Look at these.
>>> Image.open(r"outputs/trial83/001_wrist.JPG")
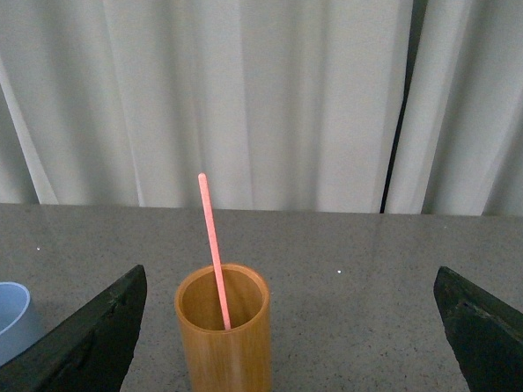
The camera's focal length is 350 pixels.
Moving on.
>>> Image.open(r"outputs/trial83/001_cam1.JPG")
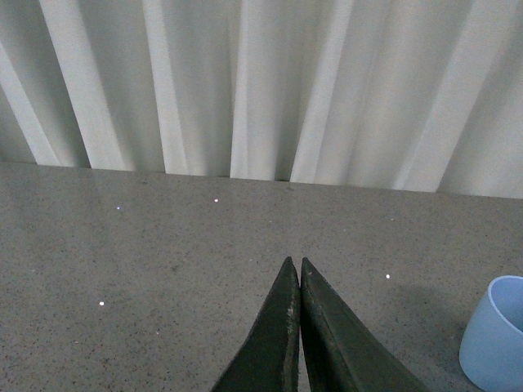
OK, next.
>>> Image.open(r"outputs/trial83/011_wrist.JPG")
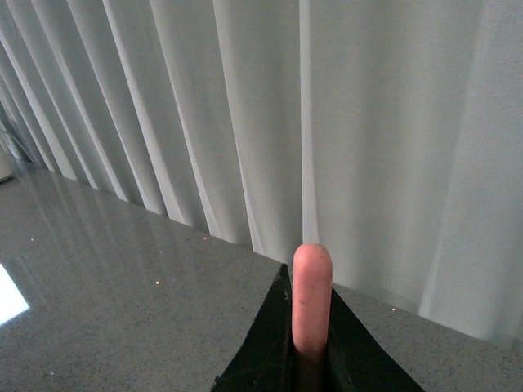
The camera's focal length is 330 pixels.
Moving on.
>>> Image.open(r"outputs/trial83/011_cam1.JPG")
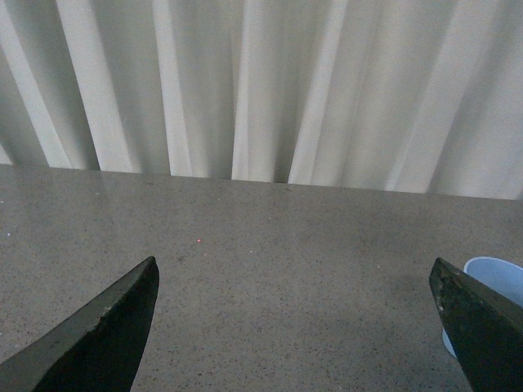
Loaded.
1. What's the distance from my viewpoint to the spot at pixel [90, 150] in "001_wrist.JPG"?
64.8 cm or so.
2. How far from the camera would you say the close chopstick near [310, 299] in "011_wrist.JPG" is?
It's roughly 6.9 cm from the lens.
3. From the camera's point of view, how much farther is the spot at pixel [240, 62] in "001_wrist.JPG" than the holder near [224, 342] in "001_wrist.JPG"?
The spot at pixel [240, 62] in "001_wrist.JPG" is 24.7 cm farther back.
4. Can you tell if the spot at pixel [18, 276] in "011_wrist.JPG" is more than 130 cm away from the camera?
no
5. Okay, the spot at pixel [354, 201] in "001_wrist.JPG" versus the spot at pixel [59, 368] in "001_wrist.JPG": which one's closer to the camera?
The spot at pixel [59, 368] in "001_wrist.JPG" is nearer.
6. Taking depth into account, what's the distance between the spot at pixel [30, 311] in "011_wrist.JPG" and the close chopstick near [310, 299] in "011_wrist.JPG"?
It's about 72.8 cm.
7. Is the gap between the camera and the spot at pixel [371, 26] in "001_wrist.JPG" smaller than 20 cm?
no
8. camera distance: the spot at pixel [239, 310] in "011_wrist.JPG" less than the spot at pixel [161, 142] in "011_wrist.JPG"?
yes
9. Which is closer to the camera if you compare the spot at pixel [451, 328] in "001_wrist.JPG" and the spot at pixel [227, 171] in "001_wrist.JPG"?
It looks like the spot at pixel [451, 328] in "001_wrist.JPG" is nearer.
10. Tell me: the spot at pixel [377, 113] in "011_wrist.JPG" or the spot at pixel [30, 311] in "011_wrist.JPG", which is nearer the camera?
Pretty sure it's the spot at pixel [377, 113] in "011_wrist.JPG".
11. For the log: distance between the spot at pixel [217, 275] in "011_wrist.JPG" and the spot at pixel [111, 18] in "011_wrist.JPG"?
approx 50.3 cm
